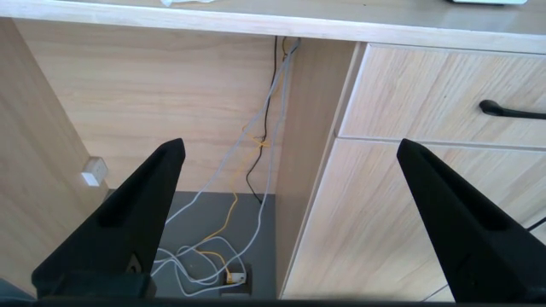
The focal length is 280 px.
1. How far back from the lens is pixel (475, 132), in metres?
About 0.382 m
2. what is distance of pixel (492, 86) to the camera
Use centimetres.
About 32.5 cm
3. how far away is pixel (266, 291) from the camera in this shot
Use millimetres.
About 1016 mm
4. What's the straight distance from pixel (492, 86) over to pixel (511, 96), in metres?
About 0.034 m
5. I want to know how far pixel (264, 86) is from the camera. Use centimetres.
About 85.7 cm
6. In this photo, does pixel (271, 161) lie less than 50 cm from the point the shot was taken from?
No
